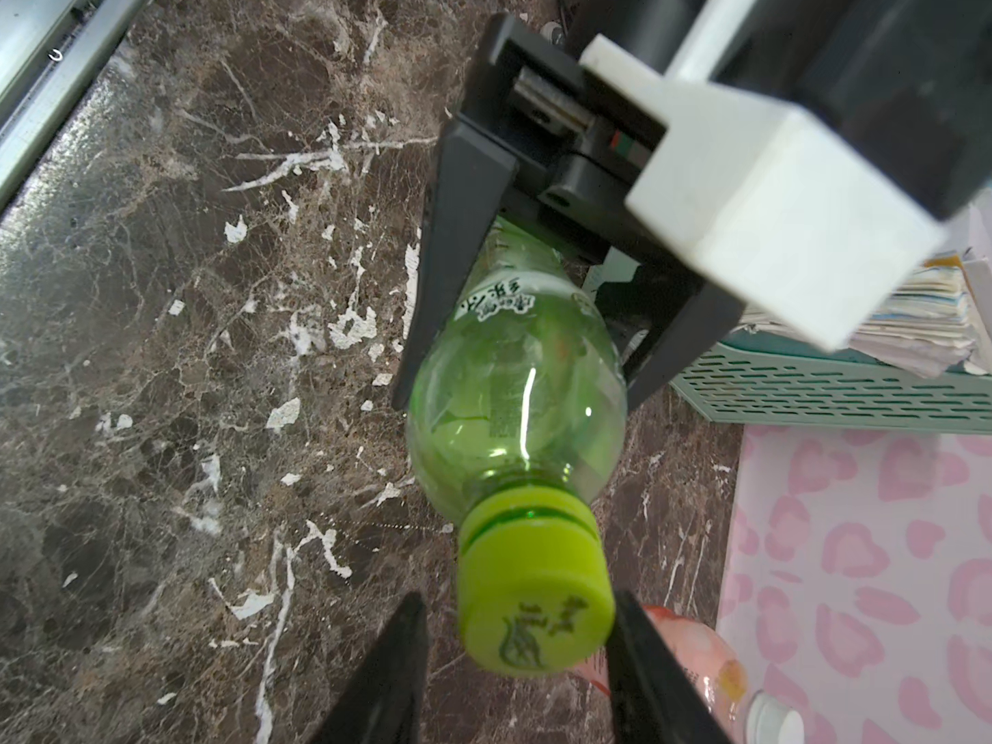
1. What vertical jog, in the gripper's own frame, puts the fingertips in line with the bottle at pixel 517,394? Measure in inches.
Up: 1.3 in
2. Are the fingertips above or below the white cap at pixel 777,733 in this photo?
Above
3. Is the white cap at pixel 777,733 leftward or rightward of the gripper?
Right
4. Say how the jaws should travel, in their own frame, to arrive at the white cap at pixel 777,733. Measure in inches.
Right: 5.4 in; down: 7.3 in; forward: 2.8 in
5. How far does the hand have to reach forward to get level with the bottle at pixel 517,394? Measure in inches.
1.2 in
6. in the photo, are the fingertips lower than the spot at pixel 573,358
Yes
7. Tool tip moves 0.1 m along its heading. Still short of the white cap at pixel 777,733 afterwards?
No
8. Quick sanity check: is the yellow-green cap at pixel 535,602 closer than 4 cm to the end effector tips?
Yes
